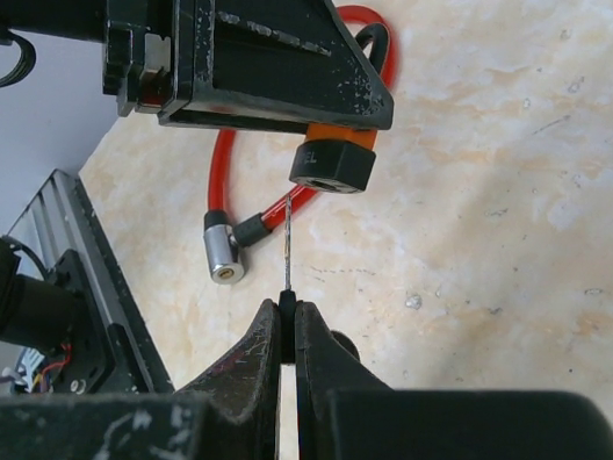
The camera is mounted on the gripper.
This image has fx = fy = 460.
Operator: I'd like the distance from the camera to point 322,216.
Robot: 12.5 inches
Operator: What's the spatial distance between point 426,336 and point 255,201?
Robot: 7.2 inches
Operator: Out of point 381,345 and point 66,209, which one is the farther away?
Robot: point 66,209
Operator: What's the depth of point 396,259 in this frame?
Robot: 10.5 inches
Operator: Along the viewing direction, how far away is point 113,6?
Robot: 4.7 inches
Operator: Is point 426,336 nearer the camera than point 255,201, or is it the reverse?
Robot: point 426,336
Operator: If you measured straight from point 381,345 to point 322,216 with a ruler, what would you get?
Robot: 4.1 inches
